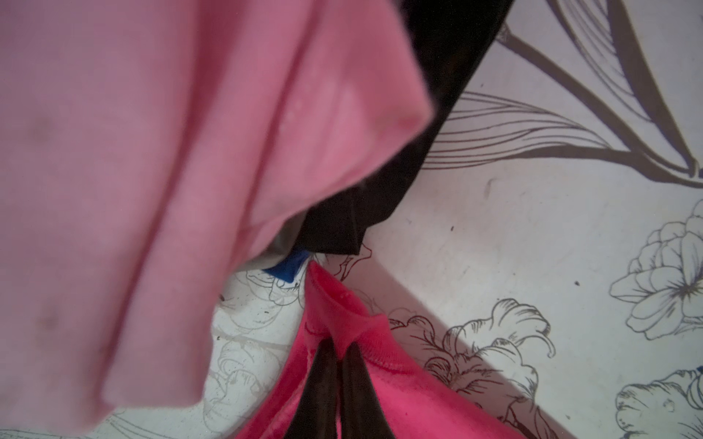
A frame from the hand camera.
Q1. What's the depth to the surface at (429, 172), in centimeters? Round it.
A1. ~11 cm

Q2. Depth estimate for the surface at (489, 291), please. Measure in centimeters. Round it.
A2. ~12 cm

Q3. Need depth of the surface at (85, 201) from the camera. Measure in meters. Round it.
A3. ~0.03 m

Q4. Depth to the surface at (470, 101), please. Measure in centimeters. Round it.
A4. ~11 cm

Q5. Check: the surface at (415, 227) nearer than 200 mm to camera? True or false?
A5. True

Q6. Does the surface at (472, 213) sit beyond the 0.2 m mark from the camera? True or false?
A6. False

